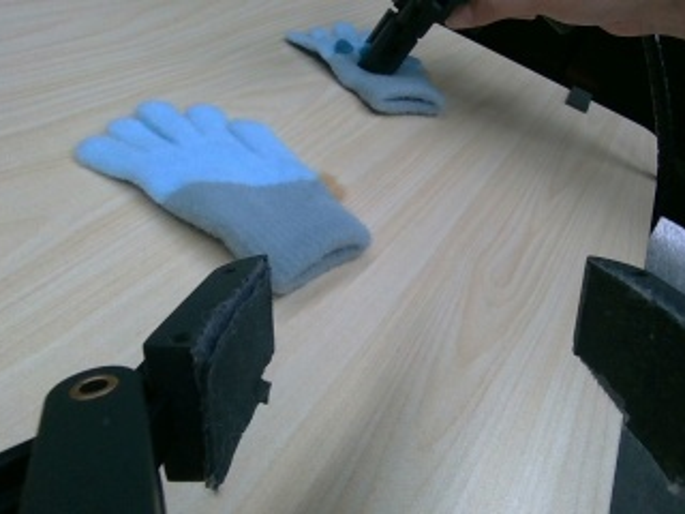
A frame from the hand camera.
Pixel x=54, y=46 lies at roughly 28 centimetres from the camera.
Pixel x=305, y=228 appears at a camera distance of 19 centimetres.
Seen from the camera, pixel x=497, y=215 lies at a depth of 26 centimetres.
Between pixel x=7, y=309 and pixel x=587, y=303, the one that comes first in depth is pixel x=587, y=303.
From where the picture was taken, pixel x=1, y=106 is about 23 centimetres away.
The real-world distance between pixel x=305, y=228 and pixel x=7, y=309 is approximately 10 centimetres.
Measured in 3D, the distance from pixel x=1, y=106 to pixel x=587, y=303 is 27 centimetres.
